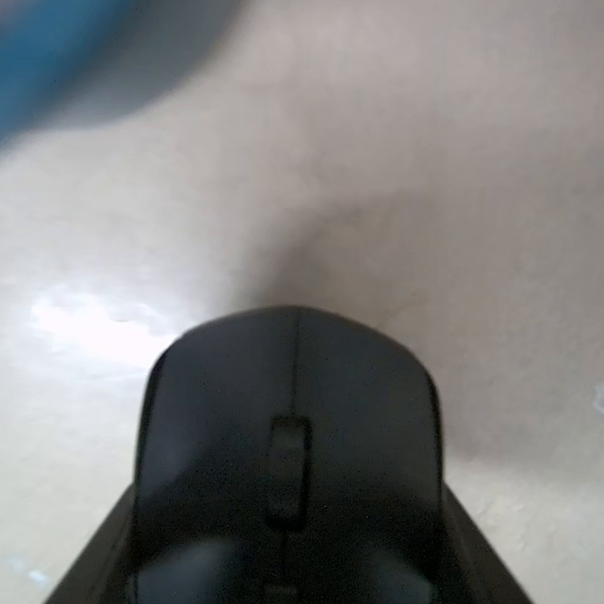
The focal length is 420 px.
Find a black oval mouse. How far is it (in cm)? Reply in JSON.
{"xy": [238, 581], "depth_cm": 6.9}
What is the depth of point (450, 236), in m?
0.099
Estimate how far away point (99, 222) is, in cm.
10.3
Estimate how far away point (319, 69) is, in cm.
9.1
